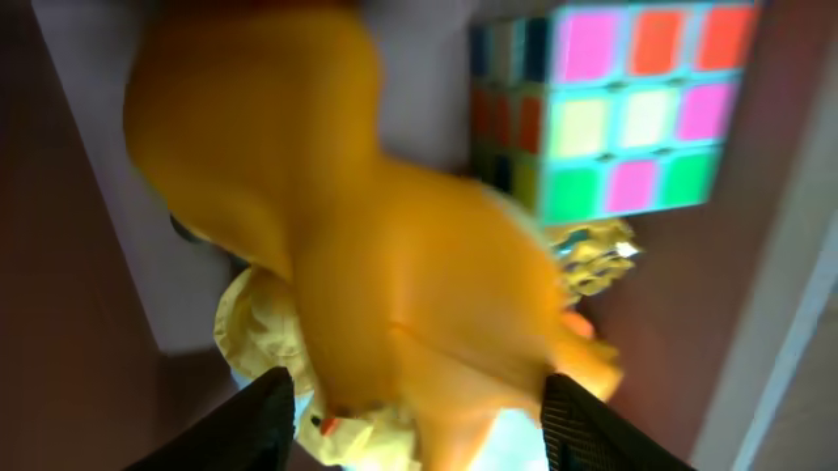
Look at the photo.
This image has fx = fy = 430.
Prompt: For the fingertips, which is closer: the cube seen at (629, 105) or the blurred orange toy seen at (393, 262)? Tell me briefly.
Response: The blurred orange toy is nearest.

